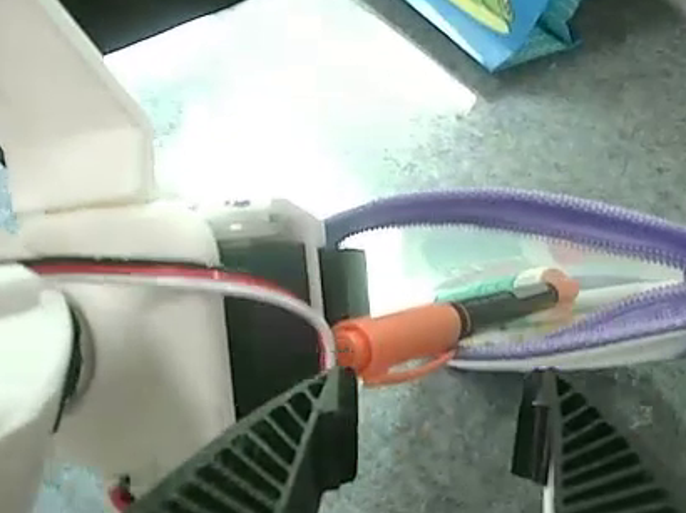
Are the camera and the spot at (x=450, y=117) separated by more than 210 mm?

yes

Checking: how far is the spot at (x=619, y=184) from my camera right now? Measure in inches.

17.4

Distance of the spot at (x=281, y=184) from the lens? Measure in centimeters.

47.0

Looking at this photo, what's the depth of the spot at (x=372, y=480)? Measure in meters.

0.354

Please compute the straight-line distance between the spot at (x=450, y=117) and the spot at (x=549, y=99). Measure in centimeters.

6.8

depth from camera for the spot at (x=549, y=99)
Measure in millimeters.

490

